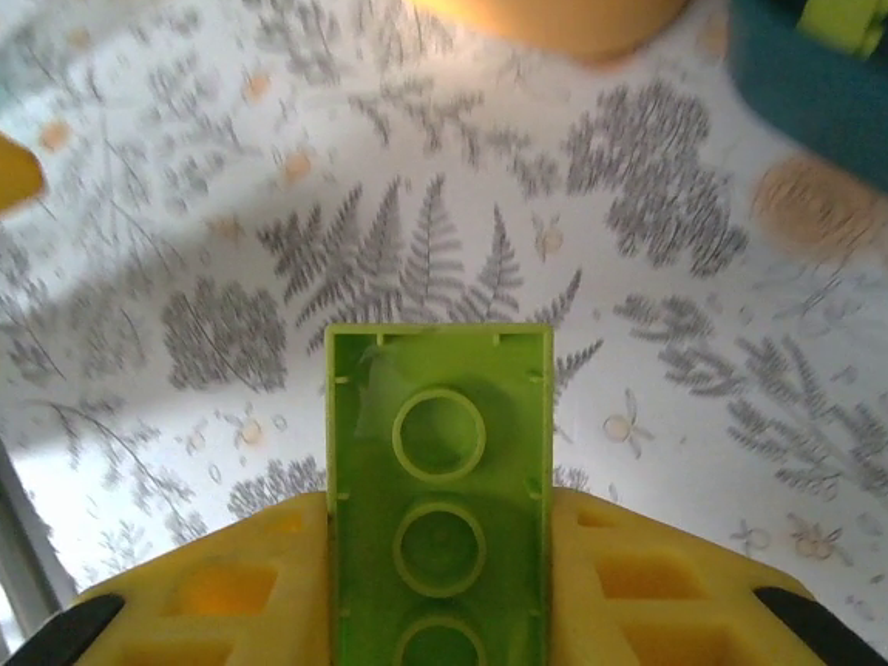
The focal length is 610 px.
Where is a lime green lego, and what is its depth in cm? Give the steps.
Pixel: (440, 410)
Edge pixels: (328, 495), (549, 495)
Apparent size = 549 − 328 = 221 px
Actual size ≈ 3.1 cm
Depth = focal length × actual size ÷ apparent size = 610 × 3.1 ÷ 221 = 8.6 cm
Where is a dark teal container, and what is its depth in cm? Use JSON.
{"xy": [848, 108], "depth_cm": 17.0}
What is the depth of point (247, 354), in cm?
25.9
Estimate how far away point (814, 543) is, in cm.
17.9
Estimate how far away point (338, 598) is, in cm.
8.4
